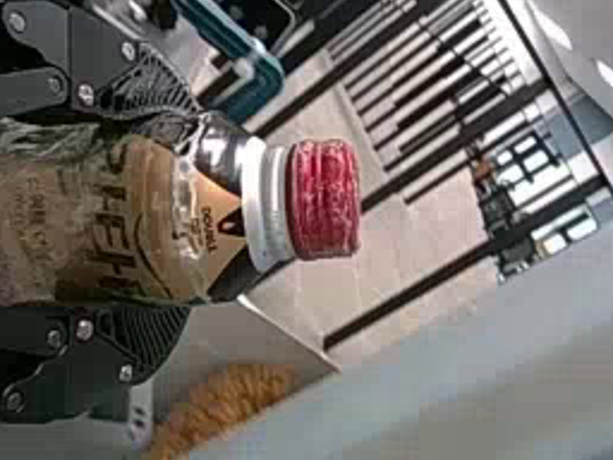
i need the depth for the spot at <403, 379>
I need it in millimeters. The depth is 215 millimeters.
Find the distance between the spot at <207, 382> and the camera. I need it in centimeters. Approximately 129.1 centimeters.
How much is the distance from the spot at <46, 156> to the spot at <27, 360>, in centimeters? Around 5.5 centimeters.
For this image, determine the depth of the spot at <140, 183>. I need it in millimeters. Roughly 133 millimeters from the viewpoint.
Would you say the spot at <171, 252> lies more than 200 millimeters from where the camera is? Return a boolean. false
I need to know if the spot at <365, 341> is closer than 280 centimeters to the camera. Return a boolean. true
